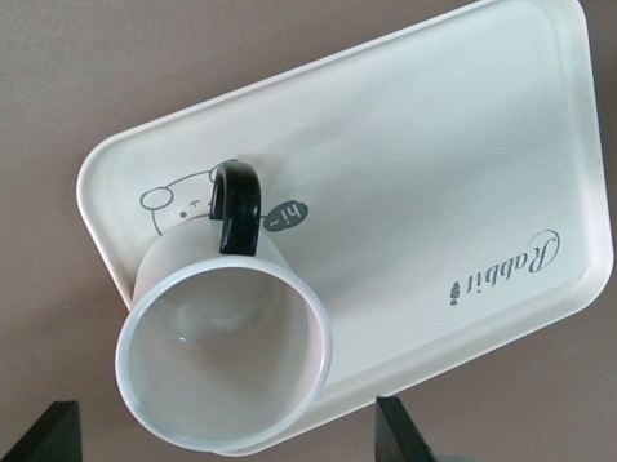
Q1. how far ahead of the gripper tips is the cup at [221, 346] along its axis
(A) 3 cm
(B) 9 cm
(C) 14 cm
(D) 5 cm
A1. C

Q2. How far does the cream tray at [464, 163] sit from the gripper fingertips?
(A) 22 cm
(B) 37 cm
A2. A

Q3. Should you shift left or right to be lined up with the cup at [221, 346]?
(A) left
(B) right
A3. A

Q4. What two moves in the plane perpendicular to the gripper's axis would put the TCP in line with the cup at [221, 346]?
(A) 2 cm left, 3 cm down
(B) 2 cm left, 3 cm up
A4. A

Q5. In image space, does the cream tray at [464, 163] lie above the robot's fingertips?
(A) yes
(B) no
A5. A

